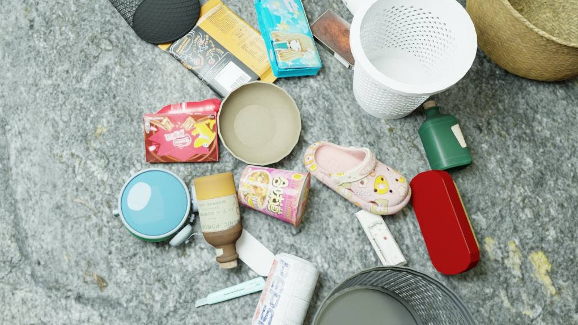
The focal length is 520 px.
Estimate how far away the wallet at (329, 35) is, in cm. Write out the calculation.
Opposite edges: (310, 25), (354, 63)
Real size ~ 11.5 cm
Size in pixels = sqrt((354 - 310)**2 + (63 - 25)**2) = 58 px
Depth = focal length * real size / size in pixels = 520 * 11.5 / 58 = 103.1 cm
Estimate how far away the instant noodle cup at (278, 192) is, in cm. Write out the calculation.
Opposite edges: (238, 186), (307, 201)
Real size ~ 12.1 cm
Size in pixels = sqrt((307 - 238)**2 + (201 - 186)**2) = 71 px
Depth = focal length * real size / size in pixels = 520 * 12.1 / 71 = 88.6 cm
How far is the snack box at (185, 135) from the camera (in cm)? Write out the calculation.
Opposite edges: (144, 139), (218, 137)
Real size ~ 13.4 cm
Size in pixels = sqrt((218 - 144)**2 + (139 - 137)**2) = 74 px
Depth = focal length * real size / size in pixels = 520 * 13.4 / 74 = 94.2 cm
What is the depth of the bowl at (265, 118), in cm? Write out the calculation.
Opposite edges: (259, 81), (259, 165)
Real size ~ 15.4 cm
Size in pixels = 165 - 81 = 84 px
Depth = focal length * real size / size in pixels = 520 * 15.4 / 84 = 95.3 cm
